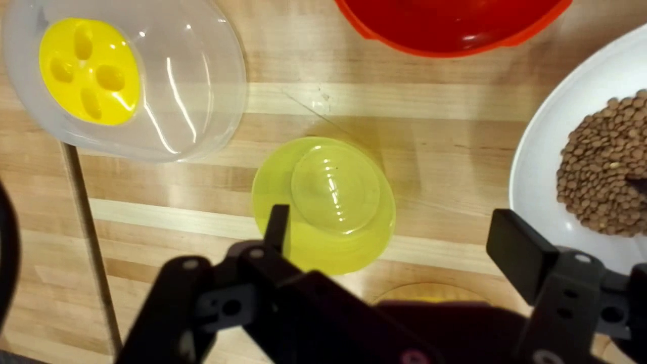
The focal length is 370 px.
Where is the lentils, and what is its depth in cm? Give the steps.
Location: (596, 172)
Edge pixels: (601, 108), (601, 233)
Apparent span = 233 - 108 = 125 px
Actual span ~ 8.6 cm
Distance = focal length * actual span / apparent span = 370 * 8.6 / 125 = 25.5 cm
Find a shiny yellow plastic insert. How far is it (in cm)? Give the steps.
Location: (91, 71)
Edge pixels: (89, 19), (89, 122)
Apparent span = 122 - 19 = 103 px
Actual span ~ 8.6 cm
Distance = focal length * actual span / apparent span = 370 * 8.6 / 103 = 30.9 cm
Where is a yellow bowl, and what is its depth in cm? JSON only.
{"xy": [328, 202], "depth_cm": 34.0}
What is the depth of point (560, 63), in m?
0.254
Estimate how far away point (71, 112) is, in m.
0.336
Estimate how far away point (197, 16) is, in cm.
31.6
